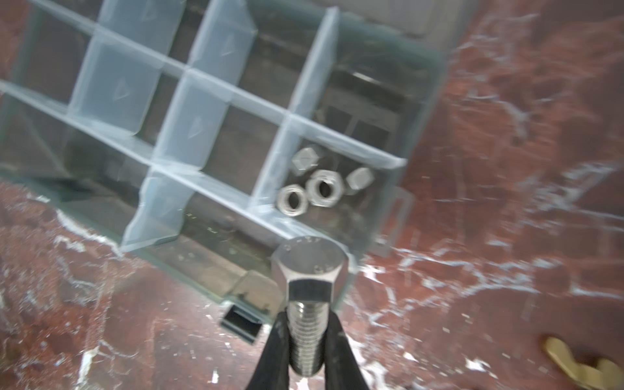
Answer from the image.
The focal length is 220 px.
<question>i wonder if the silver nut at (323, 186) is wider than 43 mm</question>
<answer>No</answer>
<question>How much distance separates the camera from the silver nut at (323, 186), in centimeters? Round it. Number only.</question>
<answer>18</answer>
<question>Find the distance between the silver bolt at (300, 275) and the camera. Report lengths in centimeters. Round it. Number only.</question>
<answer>7</answer>
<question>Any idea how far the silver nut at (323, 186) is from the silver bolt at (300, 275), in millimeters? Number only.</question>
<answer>114</answer>
